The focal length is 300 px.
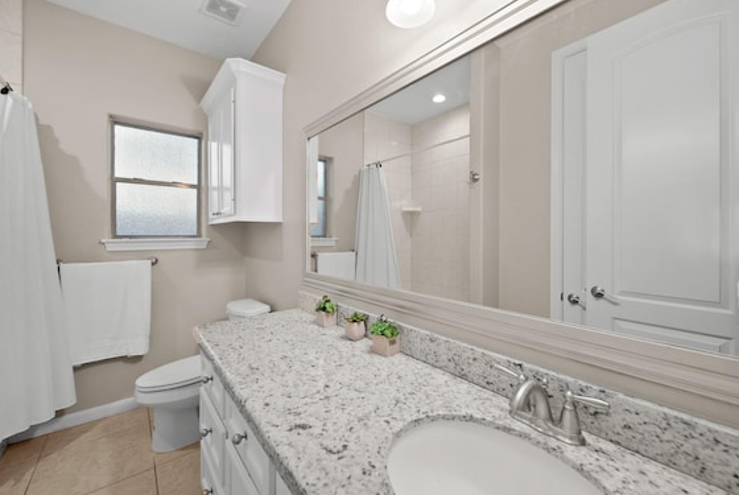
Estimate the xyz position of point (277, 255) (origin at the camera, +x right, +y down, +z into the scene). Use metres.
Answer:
(-0.63, 0.05, 2.16)

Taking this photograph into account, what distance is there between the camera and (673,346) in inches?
21.2

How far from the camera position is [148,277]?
2240 mm

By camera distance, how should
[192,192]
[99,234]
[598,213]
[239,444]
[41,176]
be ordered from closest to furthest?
[598,213]
[239,444]
[41,176]
[99,234]
[192,192]

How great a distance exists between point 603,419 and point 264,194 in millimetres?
1944

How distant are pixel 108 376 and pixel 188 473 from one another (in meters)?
1.04

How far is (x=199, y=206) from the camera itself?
2.58 m

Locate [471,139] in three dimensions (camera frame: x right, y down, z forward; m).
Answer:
(0.31, -0.32, 0.89)

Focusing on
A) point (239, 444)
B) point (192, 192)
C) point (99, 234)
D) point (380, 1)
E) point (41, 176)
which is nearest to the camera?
point (239, 444)

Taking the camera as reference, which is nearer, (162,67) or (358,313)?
(358,313)

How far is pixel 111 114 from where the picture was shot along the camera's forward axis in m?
2.20

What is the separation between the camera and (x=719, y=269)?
0.50 metres

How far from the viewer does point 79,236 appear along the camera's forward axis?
2116mm

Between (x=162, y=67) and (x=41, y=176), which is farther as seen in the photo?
(x=162, y=67)

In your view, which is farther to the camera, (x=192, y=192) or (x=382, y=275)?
(x=192, y=192)

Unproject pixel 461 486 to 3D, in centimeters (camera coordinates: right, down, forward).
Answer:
(20, 52, 65)

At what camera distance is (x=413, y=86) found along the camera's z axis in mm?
1097

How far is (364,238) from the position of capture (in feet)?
4.57

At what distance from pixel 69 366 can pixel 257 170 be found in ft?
5.30

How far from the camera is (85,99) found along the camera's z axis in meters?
2.12

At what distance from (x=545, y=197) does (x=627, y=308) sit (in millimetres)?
296

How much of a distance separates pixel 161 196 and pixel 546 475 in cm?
285

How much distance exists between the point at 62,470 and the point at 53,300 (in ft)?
2.99
